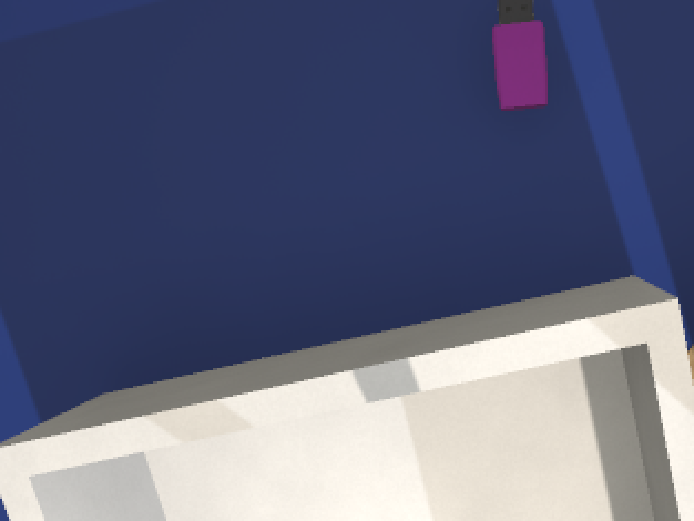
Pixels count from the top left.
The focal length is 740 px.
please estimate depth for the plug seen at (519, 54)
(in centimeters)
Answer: approx. 18 cm
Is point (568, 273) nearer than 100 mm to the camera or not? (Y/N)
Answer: N
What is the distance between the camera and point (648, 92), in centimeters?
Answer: approx. 18 cm
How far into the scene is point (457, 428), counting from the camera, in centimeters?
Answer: approx. 19 cm
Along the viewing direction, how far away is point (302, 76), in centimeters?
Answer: approx. 20 cm
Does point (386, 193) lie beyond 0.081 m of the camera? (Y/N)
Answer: Y
